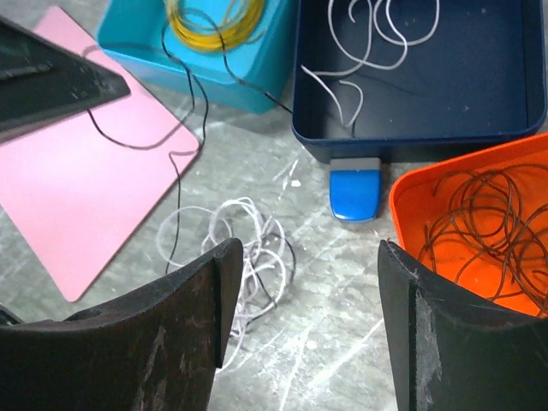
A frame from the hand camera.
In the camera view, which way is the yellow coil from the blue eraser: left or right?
left

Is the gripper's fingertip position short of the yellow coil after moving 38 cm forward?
no

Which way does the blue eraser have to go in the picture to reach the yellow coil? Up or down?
up

